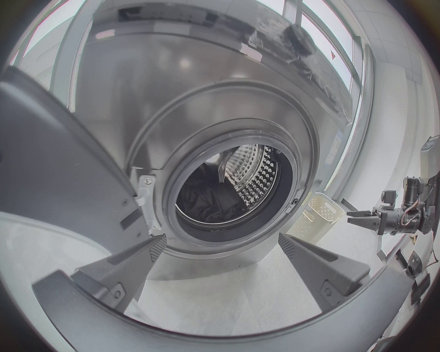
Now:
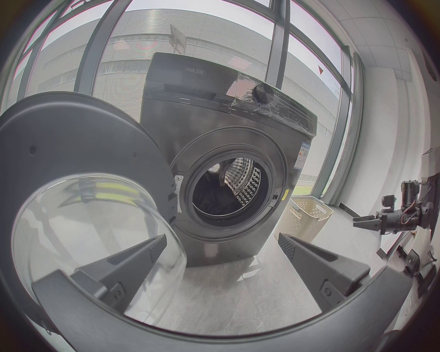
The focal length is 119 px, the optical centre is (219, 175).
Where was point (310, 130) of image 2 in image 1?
[348, 113]
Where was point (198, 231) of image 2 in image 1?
[188, 248]
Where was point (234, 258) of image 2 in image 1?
[234, 267]
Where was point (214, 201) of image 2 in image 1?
[211, 203]
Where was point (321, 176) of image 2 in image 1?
hidden
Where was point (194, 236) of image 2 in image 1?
[184, 254]
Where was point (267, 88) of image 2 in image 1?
[305, 34]
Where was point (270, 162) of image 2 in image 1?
[300, 153]
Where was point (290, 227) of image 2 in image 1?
[299, 230]
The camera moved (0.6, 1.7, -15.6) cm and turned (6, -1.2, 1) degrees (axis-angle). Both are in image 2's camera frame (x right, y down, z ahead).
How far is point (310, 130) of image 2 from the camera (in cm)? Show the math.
Match in image 1: (348, 113)
Lens distortion: too large to triangulate
Estimated depth ≈ 35.8 cm
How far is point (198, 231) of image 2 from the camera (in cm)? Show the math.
Match in image 1: (188, 248)
Lens distortion: too large to triangulate
Estimated depth ≈ 41.9 cm
